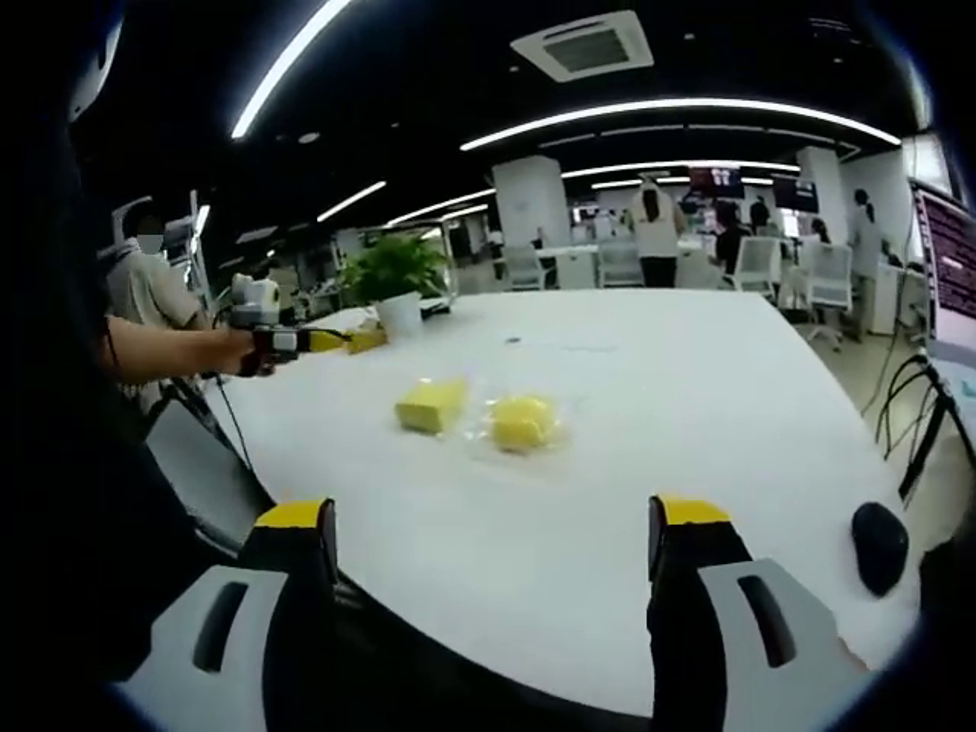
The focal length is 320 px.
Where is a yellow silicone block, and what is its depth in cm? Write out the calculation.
Location: (432, 404)
Edge pixels: (395, 409), (462, 406)
Size in pixels = √((462 − 395)² + (409 − 406)²) = 67 px
Real size ≈ 9.9 cm
Distance = focal length × real size / size in pixels = 320 × 9.9 / 67 = 47.3 cm
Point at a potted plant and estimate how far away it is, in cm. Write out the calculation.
Location: (398, 273)
Edge pixels: (373, 304), (434, 251)
Size in pixels = √((434 − 373)² + (304 − 251)²) = 81 px
Real size ≈ 25.5 cm
Distance = focal length × real size / size in pixels = 320 × 25.5 / 81 = 100.7 cm
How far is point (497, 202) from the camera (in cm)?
528.8
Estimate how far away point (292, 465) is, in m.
0.406
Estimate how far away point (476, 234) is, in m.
5.525
